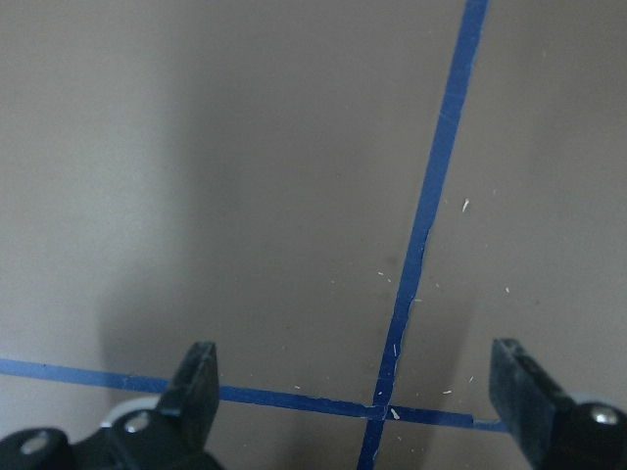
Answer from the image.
How distant is point (24, 318) from point (499, 324)? Measure in centimetres. Roughly is fine.

~25 centimetres.

For the log: distance between point (84, 250) and point (314, 319)? Measure in centimetres. Roughly is fine.

~12 centimetres.

How far apart are point (602, 179) and point (48, 326) in real space, point to point? Measure in centimetres. Roughly is fine.

~29 centimetres.

I'd like the distance from the camera to point (529, 184). Measure in centimetres. Roughly is fine.

~22 centimetres.

